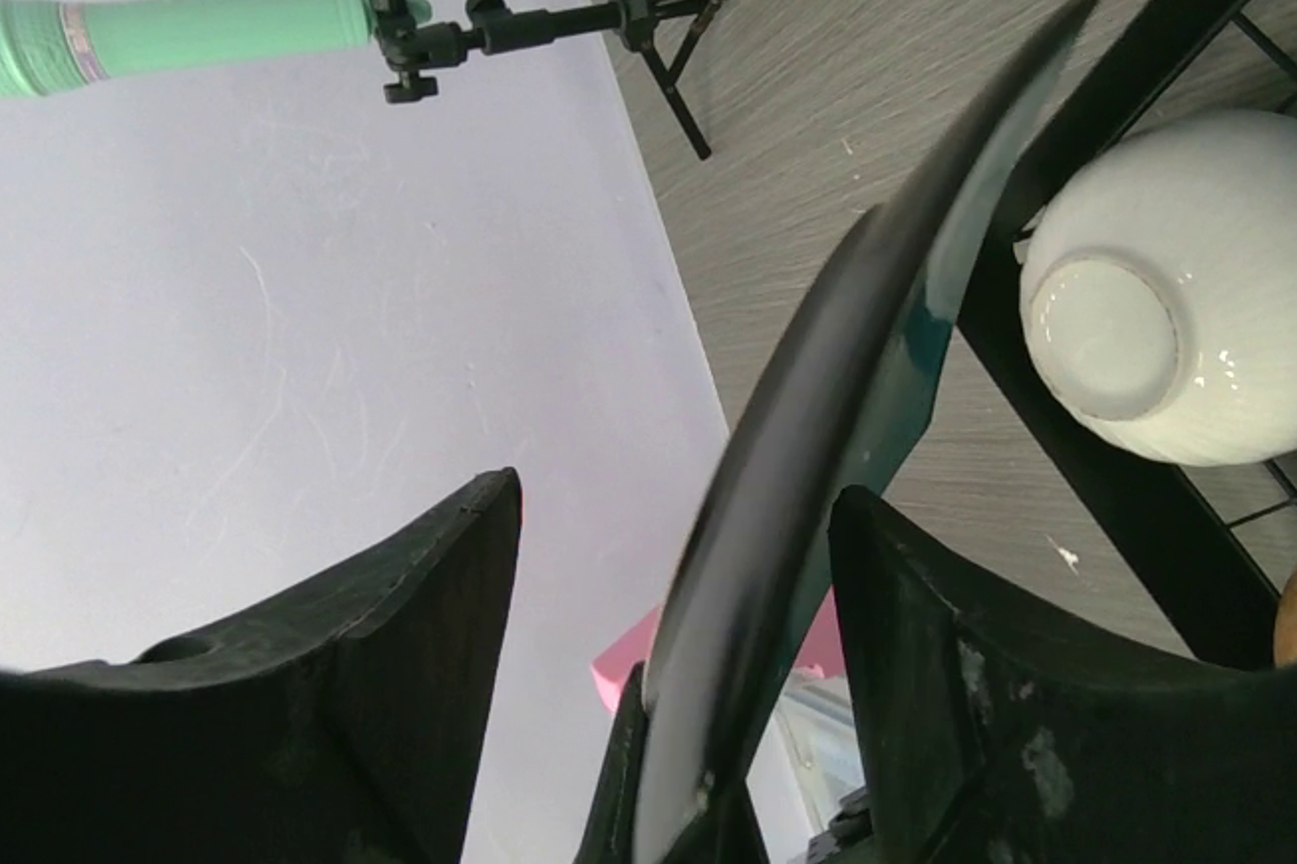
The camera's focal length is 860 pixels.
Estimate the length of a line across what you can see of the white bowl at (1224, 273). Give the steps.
Actual size: about 10.4 cm
Edges: (1168, 127), (1276, 453)
Apparent size = sqrt((1276 - 1168)^2 + (453 - 127)^2) = 343 px
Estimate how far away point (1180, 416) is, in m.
0.258
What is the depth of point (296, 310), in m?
0.652
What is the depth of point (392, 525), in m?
0.675
